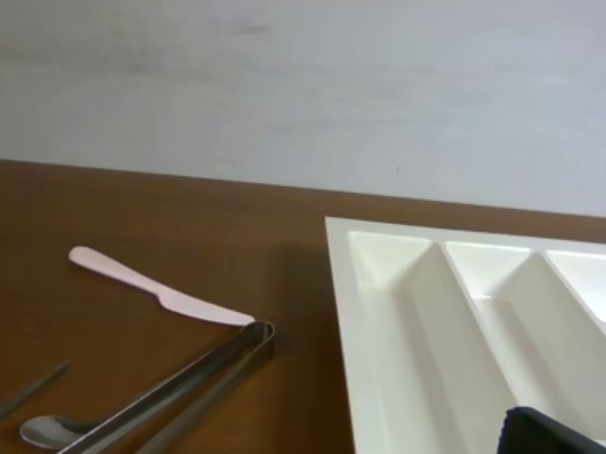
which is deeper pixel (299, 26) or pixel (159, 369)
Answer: pixel (299, 26)
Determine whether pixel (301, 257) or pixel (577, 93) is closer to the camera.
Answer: pixel (301, 257)
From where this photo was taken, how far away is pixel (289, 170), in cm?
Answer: 63.0
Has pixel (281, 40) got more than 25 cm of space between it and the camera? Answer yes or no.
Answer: yes
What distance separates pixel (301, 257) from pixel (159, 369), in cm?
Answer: 19.1
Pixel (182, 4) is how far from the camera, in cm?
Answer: 54.9
